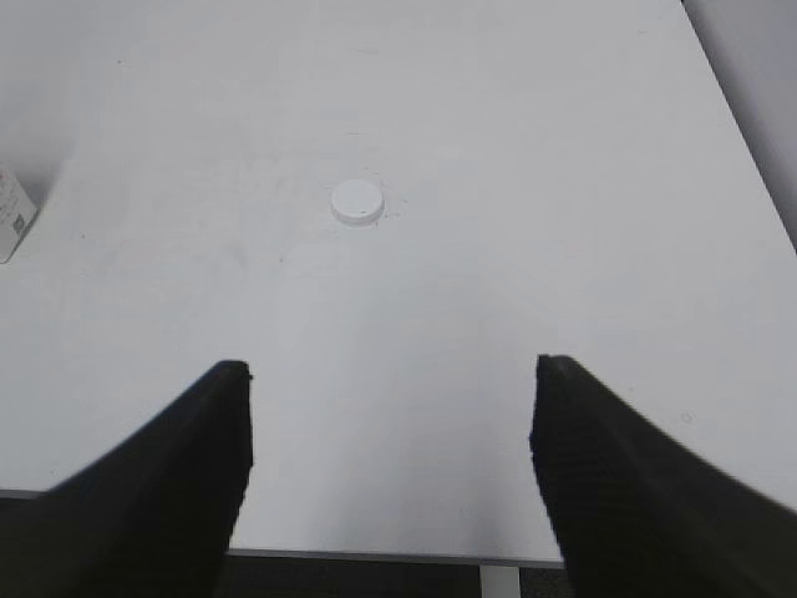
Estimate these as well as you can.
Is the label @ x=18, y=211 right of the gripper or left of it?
left
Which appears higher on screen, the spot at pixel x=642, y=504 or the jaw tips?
the jaw tips
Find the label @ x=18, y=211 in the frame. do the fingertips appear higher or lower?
lower
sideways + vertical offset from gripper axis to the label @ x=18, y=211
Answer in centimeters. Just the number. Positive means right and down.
[-26.2, 6.6]
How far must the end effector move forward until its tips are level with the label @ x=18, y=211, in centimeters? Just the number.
32.6
